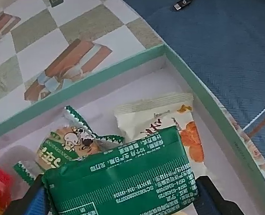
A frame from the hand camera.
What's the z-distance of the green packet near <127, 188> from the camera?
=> approximately 0.098 metres
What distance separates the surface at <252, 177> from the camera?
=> approximately 0.140 metres
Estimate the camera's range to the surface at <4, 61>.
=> approximately 0.263 metres
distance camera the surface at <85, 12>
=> approximately 0.276 metres
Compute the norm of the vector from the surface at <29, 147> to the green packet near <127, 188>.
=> approximately 0.135 metres
